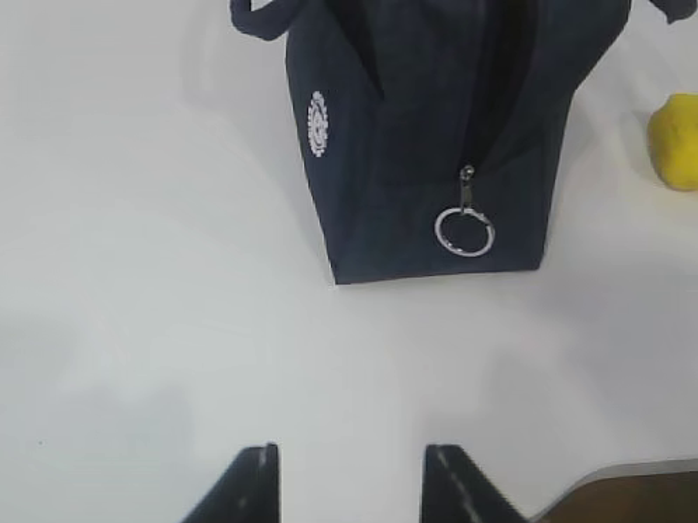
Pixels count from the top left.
Moving the lemon away from the photo's centre by pushing: which side is the pusher on, right or left?
Left

In the camera's view, which direction should the gripper travel to get farther from the lemon, left or right?
Left

